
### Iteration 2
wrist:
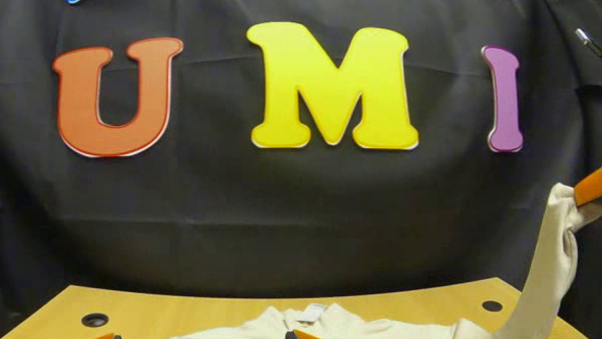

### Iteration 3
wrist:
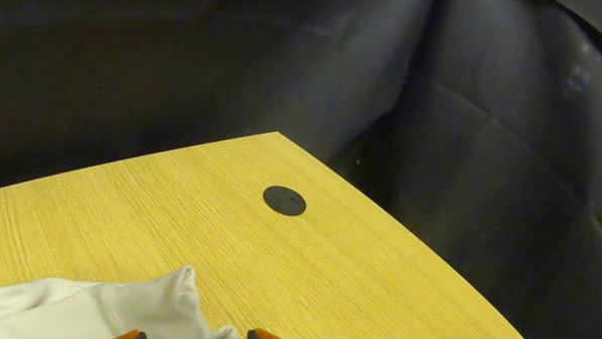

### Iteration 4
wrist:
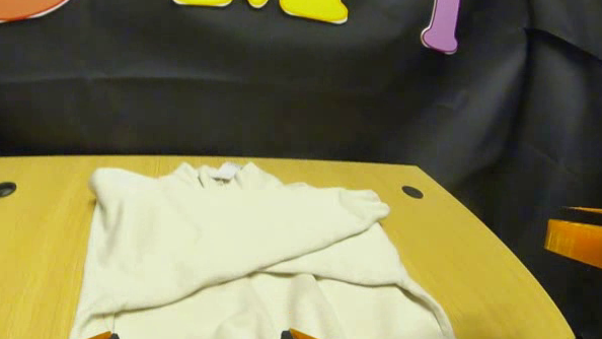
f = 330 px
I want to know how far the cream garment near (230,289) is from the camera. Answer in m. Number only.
0.314

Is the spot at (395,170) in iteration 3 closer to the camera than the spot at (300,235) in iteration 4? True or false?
false

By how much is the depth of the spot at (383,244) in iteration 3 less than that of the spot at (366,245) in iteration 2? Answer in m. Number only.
0.298

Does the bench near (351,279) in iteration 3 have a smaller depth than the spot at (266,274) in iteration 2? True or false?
true

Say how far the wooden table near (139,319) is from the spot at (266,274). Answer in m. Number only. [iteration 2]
0.272

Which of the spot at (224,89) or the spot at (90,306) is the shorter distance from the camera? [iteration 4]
spot at (90,306)

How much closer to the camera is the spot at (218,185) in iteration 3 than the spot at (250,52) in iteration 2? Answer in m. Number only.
0.252

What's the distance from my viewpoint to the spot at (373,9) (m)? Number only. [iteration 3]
0.494

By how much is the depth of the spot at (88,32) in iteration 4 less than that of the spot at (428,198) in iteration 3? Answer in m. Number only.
0.265

